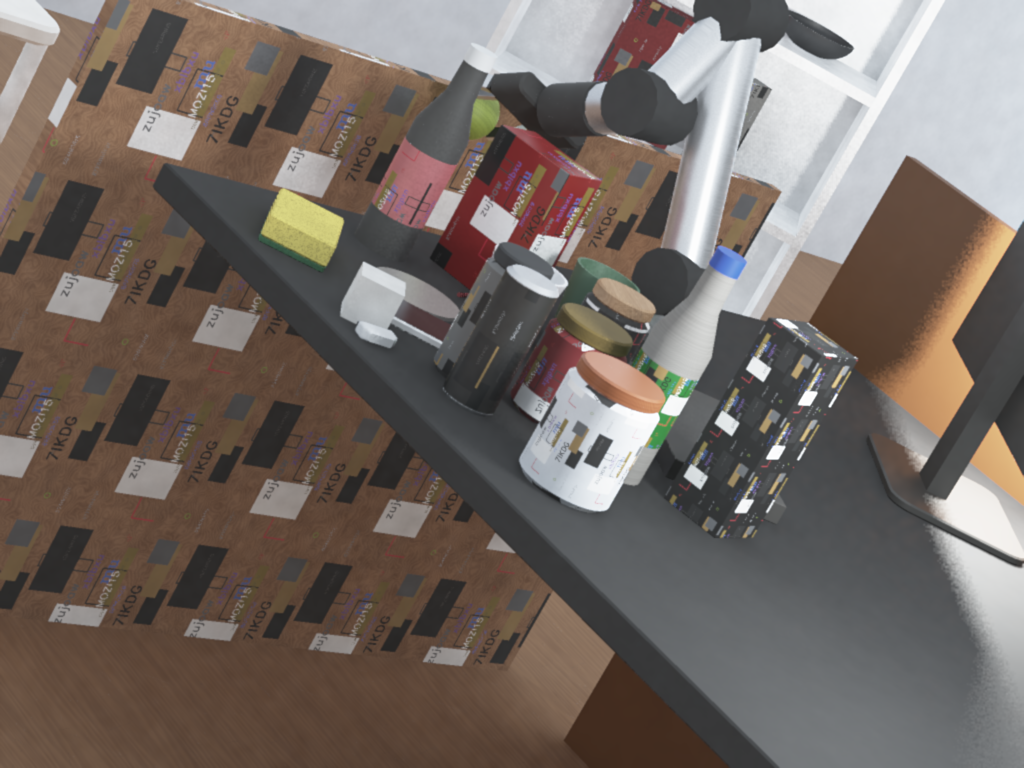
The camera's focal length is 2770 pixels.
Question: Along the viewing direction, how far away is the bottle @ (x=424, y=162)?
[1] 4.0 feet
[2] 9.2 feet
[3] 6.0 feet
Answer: 2

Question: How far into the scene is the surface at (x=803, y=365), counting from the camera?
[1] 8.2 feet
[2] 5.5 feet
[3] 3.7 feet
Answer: 1

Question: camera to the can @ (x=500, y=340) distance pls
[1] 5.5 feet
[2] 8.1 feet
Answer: 2

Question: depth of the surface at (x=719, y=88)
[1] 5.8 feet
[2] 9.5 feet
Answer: 2

